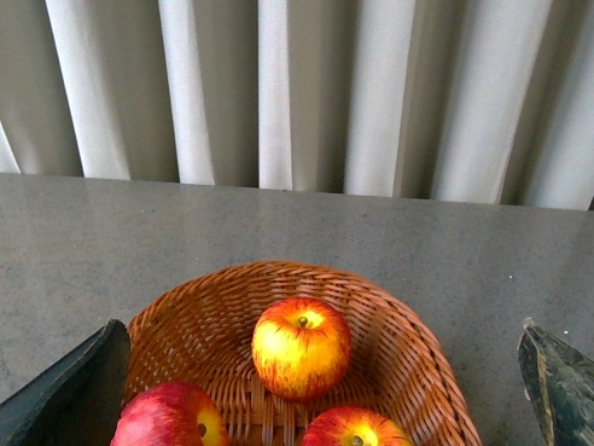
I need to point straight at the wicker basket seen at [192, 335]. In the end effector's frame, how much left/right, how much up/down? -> Left by 3.0 in and down by 7.9 in
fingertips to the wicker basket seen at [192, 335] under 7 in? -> No
